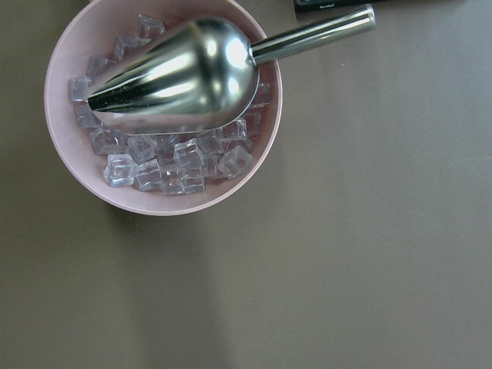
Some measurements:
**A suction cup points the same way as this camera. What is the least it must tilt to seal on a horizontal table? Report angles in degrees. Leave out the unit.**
1

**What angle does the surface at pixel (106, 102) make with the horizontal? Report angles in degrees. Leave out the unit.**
23

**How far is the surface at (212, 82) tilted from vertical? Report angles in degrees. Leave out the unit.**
67

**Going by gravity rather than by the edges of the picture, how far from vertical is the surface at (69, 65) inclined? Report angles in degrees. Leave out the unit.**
17

